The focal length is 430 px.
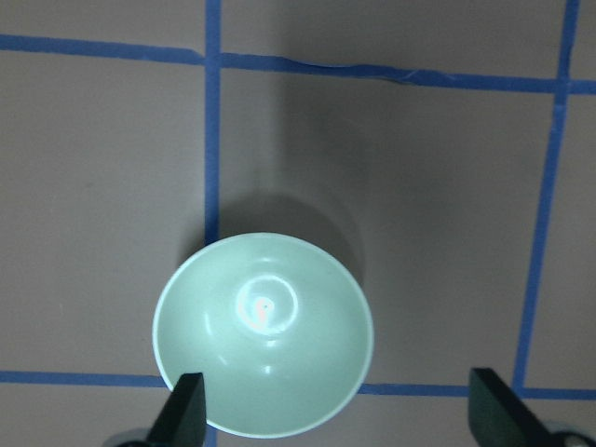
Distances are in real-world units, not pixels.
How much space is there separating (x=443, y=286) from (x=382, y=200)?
0.082 m

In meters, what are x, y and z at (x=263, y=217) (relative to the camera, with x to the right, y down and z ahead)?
(-0.027, -0.006, 0.306)

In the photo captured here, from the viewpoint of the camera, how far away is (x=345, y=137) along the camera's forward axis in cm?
29.8

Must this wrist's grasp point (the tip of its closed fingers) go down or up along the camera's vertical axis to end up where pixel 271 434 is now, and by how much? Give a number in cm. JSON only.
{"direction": "down", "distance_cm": 7.9}

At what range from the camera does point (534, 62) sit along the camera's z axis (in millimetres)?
295

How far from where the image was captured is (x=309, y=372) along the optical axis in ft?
0.997

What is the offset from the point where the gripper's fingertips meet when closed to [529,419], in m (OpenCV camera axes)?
(0.047, -0.007, -0.049)

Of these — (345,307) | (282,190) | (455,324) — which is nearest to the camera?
(345,307)

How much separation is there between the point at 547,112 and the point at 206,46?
23.8 cm

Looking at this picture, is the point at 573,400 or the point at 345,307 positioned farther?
the point at 573,400

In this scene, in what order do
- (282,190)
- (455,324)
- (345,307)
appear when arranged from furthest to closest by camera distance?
(455,324), (282,190), (345,307)

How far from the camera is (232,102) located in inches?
11.41

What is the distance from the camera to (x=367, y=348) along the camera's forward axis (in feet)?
0.882

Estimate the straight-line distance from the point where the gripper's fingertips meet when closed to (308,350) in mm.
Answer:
152

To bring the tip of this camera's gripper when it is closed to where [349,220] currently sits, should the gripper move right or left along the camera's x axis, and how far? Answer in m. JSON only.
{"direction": "right", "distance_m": 0.023}

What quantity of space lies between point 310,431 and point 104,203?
234mm

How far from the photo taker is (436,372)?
0.338 meters

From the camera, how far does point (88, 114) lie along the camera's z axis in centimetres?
28.6

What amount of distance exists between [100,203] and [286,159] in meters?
0.132

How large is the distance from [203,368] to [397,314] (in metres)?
0.146

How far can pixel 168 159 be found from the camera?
11.62 inches

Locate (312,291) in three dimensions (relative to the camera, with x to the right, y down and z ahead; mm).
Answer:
(8, 46, 301)

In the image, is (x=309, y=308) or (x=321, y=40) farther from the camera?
(x=309, y=308)

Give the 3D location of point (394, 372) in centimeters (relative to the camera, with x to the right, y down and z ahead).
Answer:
(7.3, 11.4, 33.7)

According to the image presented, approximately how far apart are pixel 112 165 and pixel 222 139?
0.077 metres

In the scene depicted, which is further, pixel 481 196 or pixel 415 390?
pixel 415 390

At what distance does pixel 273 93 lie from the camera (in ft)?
0.951
